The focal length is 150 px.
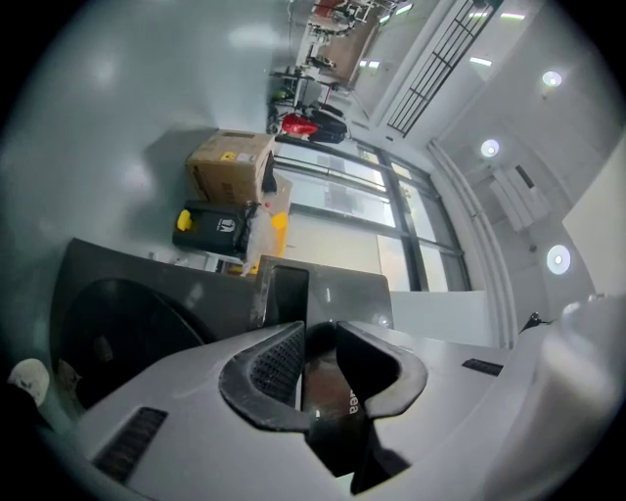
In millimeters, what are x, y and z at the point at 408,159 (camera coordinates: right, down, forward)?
(2524, -2440, 3368)

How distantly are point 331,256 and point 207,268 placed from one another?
126.8cm

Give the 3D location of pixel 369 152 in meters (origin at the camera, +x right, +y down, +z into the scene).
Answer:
(1.248, -2.274, 3.090)

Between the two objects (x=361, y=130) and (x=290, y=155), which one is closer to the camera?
(x=290, y=155)

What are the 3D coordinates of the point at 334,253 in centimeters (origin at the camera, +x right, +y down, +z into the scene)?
(20.0, 7.9, 172.2)

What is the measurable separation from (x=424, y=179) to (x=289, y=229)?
423.5 cm

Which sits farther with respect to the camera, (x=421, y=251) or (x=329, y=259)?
(x=421, y=251)

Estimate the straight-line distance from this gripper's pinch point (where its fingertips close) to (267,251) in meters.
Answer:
0.806

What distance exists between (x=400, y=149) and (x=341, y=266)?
3695 mm

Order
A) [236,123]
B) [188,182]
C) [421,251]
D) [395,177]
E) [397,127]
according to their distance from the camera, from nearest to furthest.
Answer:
1. [188,182]
2. [236,123]
3. [421,251]
4. [395,177]
5. [397,127]

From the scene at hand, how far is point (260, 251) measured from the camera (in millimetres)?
842

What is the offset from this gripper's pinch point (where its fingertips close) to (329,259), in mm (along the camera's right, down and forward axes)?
(131, 90, 1561)

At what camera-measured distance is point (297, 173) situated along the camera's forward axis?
2043mm

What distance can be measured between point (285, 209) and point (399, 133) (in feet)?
16.091

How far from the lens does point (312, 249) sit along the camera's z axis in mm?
1677

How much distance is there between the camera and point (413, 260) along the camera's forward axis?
6.354 feet

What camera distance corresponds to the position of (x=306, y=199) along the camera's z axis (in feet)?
6.225

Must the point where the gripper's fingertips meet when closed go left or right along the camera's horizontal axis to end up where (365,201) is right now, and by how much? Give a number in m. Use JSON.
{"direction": "right", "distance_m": 0.746}

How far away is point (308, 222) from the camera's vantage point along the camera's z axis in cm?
180.3

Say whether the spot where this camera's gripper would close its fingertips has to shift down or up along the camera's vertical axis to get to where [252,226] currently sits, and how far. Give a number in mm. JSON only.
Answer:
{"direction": "up", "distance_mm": 170}

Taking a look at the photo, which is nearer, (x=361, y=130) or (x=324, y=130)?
(x=324, y=130)

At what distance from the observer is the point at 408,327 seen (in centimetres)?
122.5

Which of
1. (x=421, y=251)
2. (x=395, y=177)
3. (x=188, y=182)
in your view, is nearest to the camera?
(x=188, y=182)

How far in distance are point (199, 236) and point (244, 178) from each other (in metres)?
0.441

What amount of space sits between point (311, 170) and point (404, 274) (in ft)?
6.650

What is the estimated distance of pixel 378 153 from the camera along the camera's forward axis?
3101 millimetres

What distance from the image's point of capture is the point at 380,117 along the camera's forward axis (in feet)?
10.344
